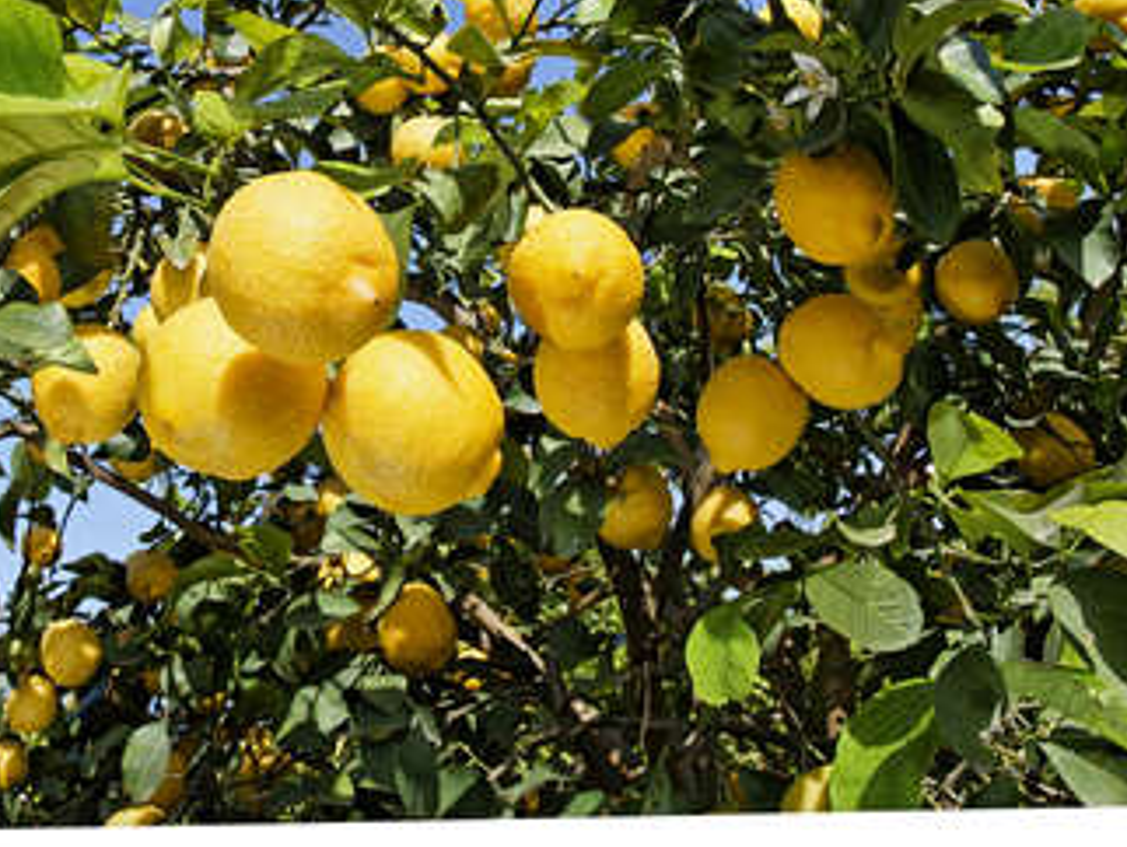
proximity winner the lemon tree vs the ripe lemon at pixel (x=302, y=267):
ripe lemon
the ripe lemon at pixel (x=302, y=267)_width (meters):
0.065
